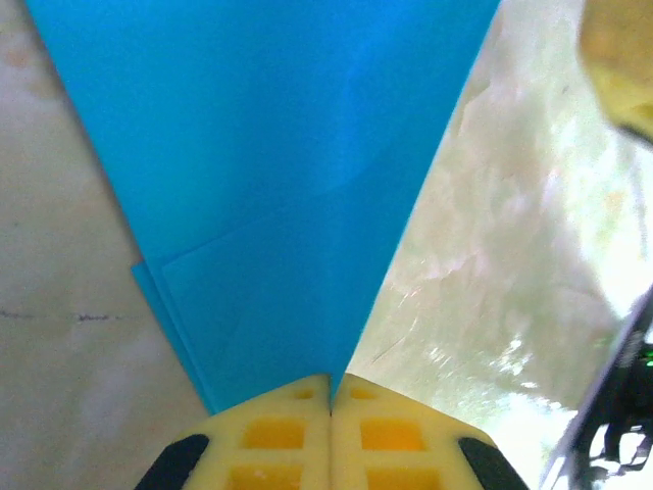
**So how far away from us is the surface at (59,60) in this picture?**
6.3 cm

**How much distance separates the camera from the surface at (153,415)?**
8.1 cm

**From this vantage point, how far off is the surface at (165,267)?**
7.8 cm

